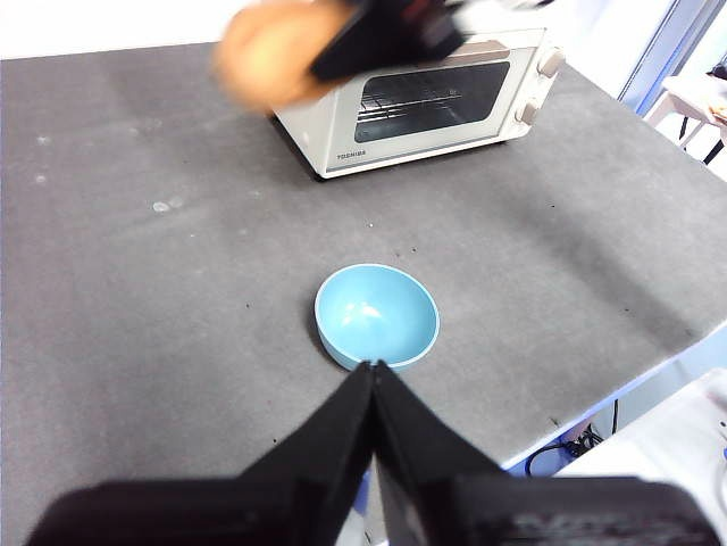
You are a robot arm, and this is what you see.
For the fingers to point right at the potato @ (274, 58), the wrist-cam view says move up.
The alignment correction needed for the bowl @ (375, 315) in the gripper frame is 0.3 centimeters right and 16.0 centimeters down.
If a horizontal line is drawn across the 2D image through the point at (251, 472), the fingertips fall above it.
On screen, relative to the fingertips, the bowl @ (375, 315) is higher.
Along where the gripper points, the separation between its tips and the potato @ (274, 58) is 17.1 centimeters.
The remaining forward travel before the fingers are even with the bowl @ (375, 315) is 38.7 centimeters.
